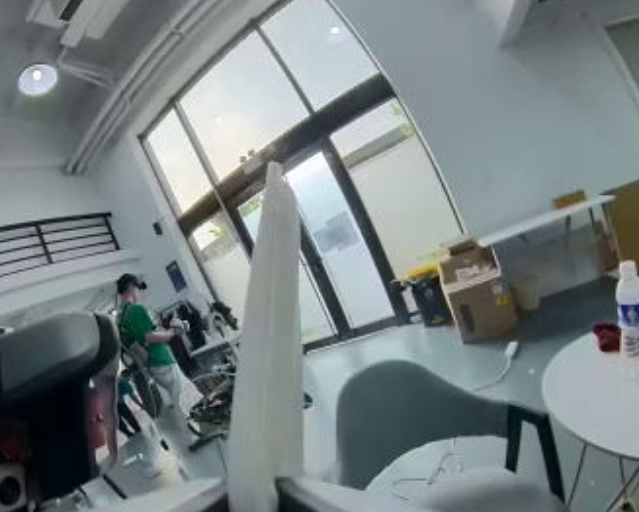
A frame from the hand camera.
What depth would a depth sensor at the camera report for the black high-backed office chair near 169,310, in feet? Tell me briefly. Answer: I can't find the black high-backed office chair in this picture.
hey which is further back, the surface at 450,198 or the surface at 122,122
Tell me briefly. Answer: That's the surface at 122,122.
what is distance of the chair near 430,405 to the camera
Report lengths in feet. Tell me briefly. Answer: It's about 2.3 ft away.
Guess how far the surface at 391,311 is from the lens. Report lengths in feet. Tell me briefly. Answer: It's 11.5 ft away.
